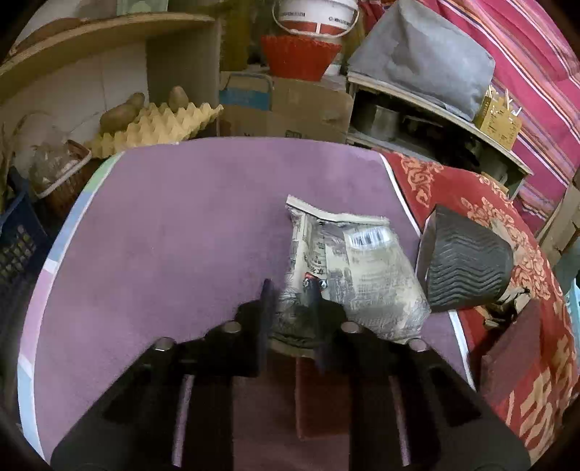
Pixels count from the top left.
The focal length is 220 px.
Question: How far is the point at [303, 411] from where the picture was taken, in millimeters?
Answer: 83 millimeters

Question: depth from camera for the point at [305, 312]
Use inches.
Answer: 4.3 inches

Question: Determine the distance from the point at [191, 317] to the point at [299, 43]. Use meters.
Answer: 0.621 meters

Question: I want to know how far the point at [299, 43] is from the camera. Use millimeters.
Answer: 426 millimeters

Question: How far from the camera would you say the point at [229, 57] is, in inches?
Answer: 20.3 inches

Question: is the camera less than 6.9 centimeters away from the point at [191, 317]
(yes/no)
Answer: No

